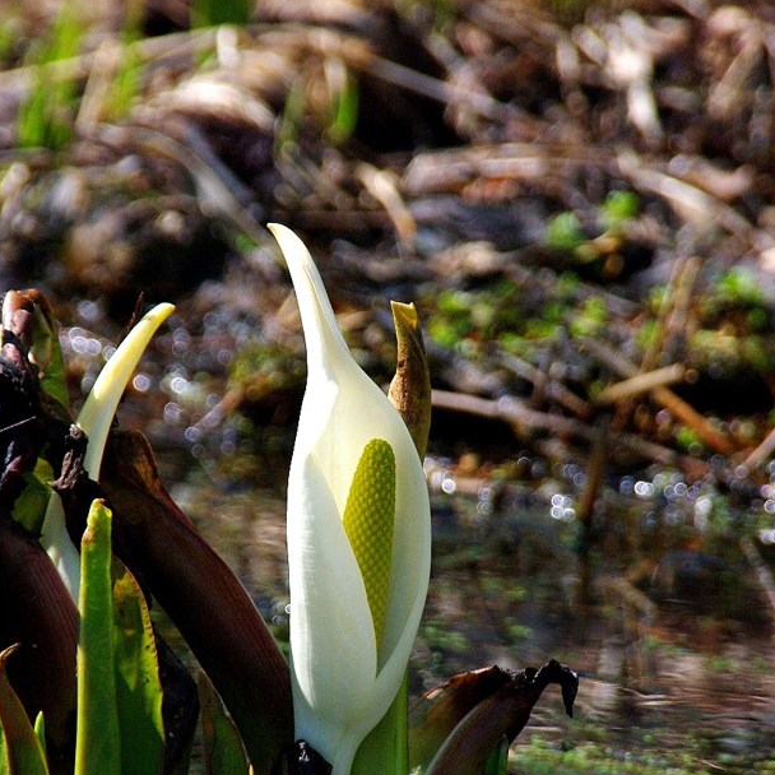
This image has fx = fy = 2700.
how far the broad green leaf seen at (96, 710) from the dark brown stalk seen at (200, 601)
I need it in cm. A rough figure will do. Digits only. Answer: 5
